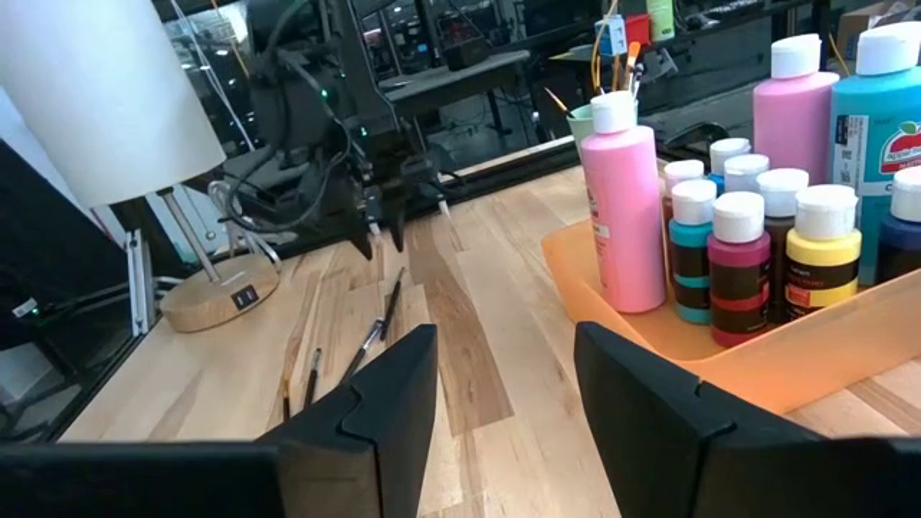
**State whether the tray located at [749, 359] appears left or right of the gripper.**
Right.

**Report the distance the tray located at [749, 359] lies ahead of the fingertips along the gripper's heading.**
9.4 cm.

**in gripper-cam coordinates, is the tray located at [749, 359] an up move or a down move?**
Down.

